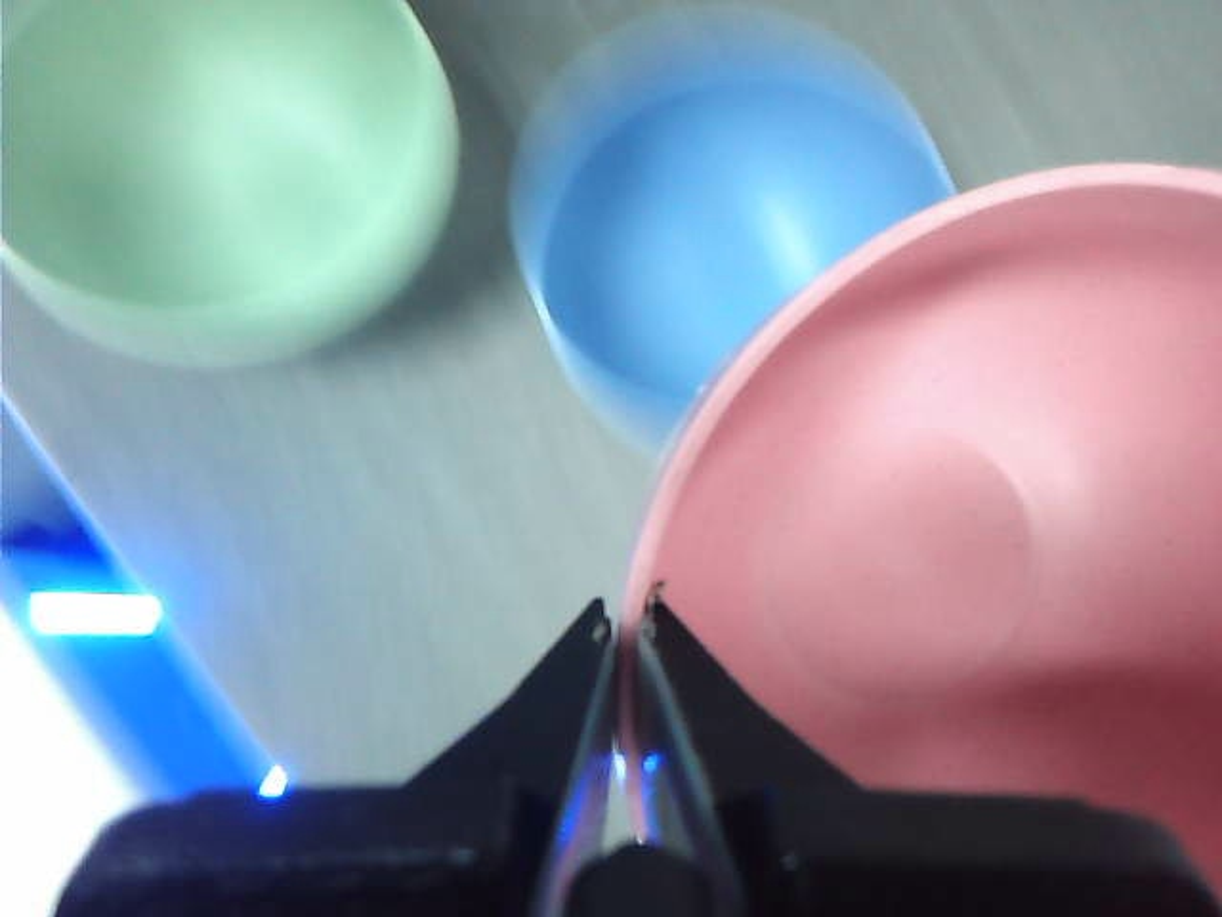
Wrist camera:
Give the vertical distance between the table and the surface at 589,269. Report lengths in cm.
~2.8 cm
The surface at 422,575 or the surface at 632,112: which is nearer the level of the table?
The surface at 422,575
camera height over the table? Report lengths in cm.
~34.9 cm
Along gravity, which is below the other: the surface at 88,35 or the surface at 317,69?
The surface at 317,69
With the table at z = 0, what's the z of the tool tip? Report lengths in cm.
~21.4 cm
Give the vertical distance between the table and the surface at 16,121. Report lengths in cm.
~5.9 cm
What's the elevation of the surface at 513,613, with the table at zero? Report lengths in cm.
~0.0 cm
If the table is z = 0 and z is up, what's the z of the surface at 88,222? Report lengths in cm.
~3.7 cm
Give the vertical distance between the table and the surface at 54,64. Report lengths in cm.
~5.4 cm
